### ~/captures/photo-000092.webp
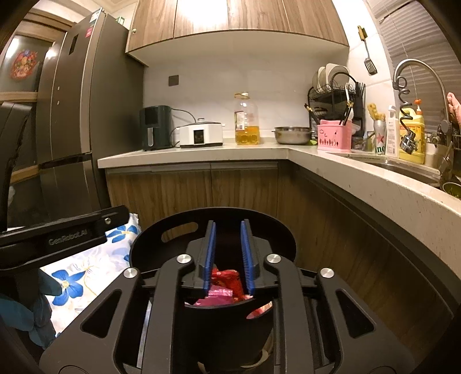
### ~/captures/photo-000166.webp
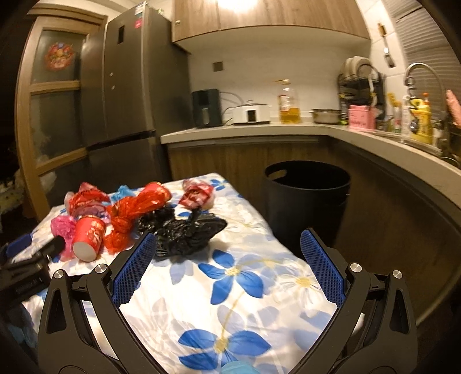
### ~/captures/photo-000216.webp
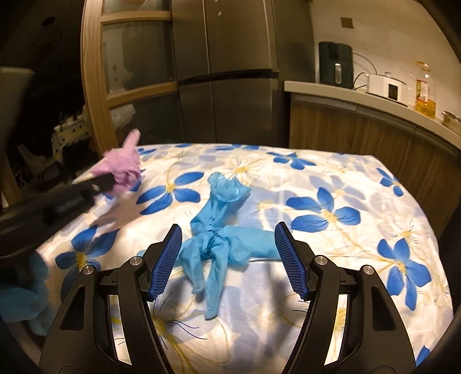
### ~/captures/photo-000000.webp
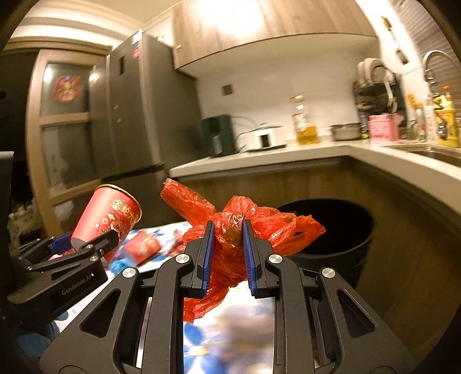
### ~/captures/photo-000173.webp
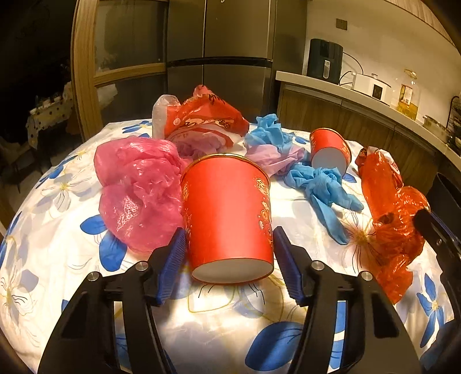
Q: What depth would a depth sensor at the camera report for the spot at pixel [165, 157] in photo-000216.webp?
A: About 356 mm from the camera.
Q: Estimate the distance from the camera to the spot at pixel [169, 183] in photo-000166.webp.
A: Depth: 645 mm.
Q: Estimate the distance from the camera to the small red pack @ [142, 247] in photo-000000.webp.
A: Estimated at 348 mm.
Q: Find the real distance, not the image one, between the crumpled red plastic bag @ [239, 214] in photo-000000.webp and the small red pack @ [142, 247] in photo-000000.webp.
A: 319 mm or so.
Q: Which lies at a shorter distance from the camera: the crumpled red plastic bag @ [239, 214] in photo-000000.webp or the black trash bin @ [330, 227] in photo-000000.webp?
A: The crumpled red plastic bag is closest.
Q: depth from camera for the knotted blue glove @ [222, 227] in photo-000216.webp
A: 168 mm.
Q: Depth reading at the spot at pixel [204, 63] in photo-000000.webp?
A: I'd estimate 1085 mm.
